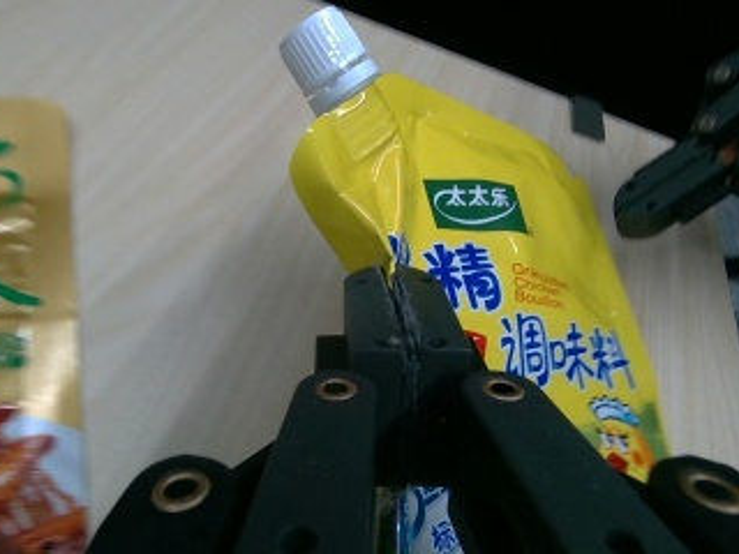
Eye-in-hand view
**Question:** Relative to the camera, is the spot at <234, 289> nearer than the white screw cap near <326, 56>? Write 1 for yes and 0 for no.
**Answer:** 0

